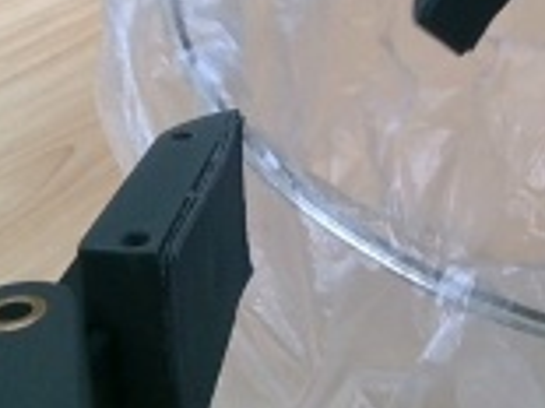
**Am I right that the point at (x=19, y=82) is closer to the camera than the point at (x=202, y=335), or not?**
No

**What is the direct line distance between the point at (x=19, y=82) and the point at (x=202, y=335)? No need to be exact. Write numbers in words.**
Twenty-nine centimetres

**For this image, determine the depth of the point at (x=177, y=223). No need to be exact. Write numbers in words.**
Eight centimetres

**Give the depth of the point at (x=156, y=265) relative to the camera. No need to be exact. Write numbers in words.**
Seven centimetres

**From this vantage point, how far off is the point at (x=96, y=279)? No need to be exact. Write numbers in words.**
Seven centimetres

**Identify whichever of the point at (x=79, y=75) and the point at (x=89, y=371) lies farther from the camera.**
The point at (x=79, y=75)

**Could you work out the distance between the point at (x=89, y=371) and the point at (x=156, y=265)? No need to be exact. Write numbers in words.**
One centimetre

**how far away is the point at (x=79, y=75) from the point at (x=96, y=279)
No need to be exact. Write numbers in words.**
Thirty centimetres

